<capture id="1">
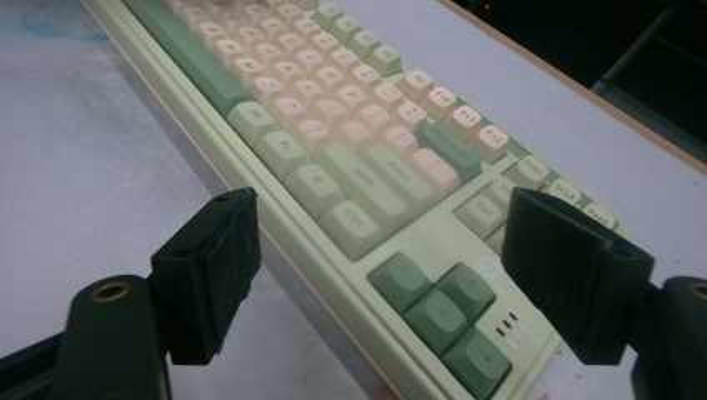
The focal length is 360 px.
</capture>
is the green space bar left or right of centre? left
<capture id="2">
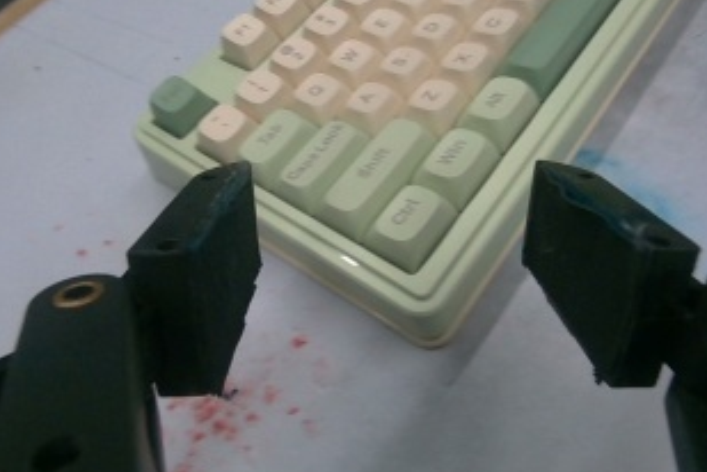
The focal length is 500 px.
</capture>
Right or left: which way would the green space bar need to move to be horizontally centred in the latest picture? left
